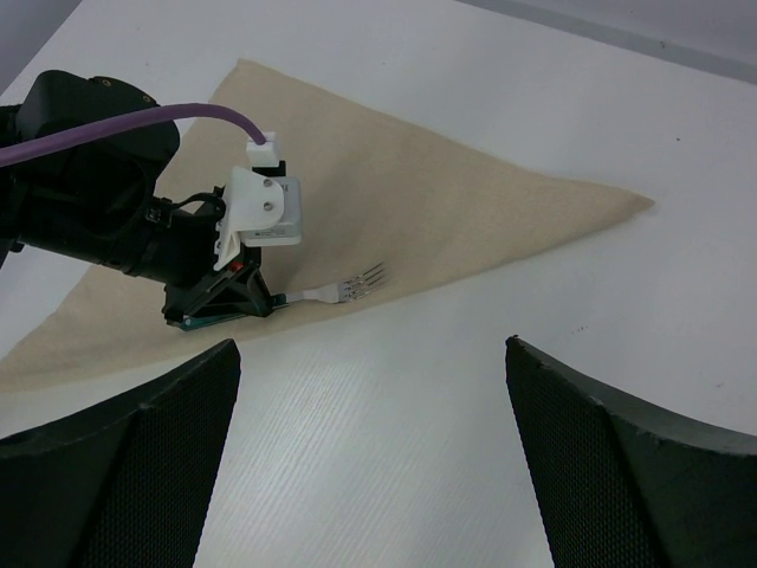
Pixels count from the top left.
<question>What's the lateral misalignment of the thin tan-beige cloth napkin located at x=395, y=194 relative to the jaws? [cm] Roughly is fine.</question>
<answer>2 cm right or so.</answer>
<question>Which way should I jog the tool to line it up with the fork, left or right?</question>
<answer>Going by the photo, left.</answer>
<question>Depth to the fork, please. [cm] Roughly is fine.</question>
<answer>Depth: 44 cm.</answer>
<question>How far ahead of the fingertips is the thin tan-beige cloth napkin, measured along the gripper's pointing direction? [cm] Roughly is fine.</question>
<answer>29 cm more.</answer>
